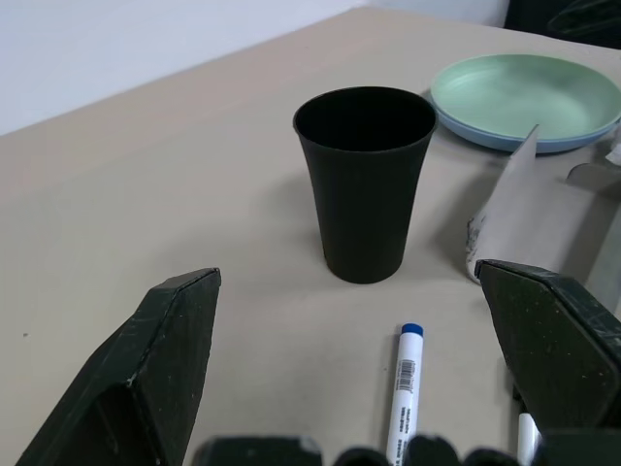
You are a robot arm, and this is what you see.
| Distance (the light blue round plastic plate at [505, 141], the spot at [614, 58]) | 33.1 cm |
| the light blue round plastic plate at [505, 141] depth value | 33.7 cm |
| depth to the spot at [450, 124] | 37.0 cm |
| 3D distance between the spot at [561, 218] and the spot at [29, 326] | 36.9 cm |
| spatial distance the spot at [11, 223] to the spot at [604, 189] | 47.5 cm |
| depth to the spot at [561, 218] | 27.7 cm |
